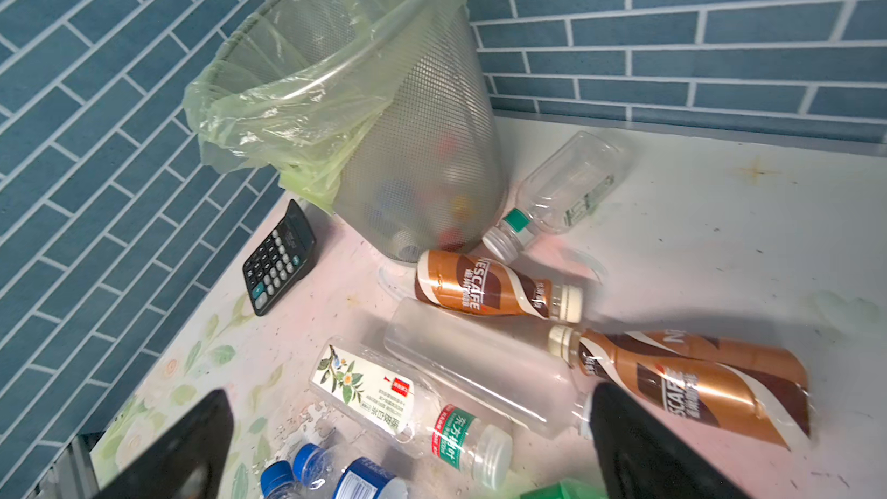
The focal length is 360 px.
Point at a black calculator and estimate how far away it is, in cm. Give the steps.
Location: (280, 258)
Opposite edges: (251, 303), (309, 222)
Size in pixels = sqrt((309 - 251)^2 + (303 - 222)^2) = 100 px
Actual size: about 14.5 cm
Depth = focal length * actual size / size in pixels = 360 * 14.5 / 100 = 52.2 cm
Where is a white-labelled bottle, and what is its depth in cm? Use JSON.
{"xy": [385, 390], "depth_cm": 34.4}
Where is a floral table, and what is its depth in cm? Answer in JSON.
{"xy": [720, 238], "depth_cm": 34.9}
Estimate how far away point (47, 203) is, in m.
0.502
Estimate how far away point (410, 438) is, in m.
0.316
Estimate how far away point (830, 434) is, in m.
0.254
